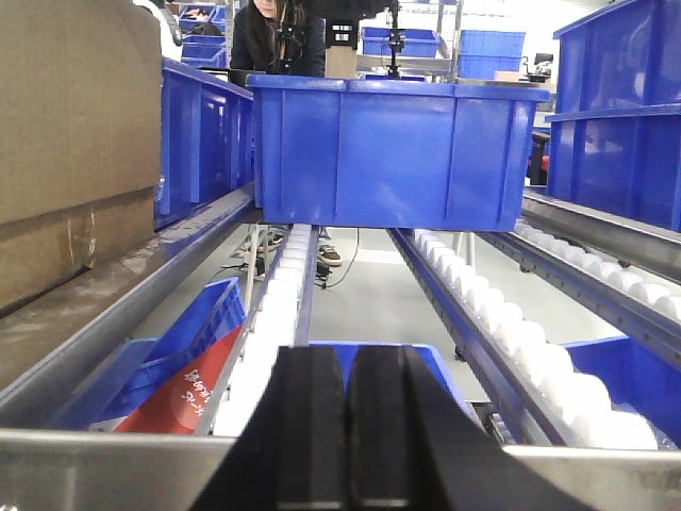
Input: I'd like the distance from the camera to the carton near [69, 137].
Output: about 279 mm
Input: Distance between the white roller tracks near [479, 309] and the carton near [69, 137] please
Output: about 279 mm
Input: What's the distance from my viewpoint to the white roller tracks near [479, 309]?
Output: about 377 mm
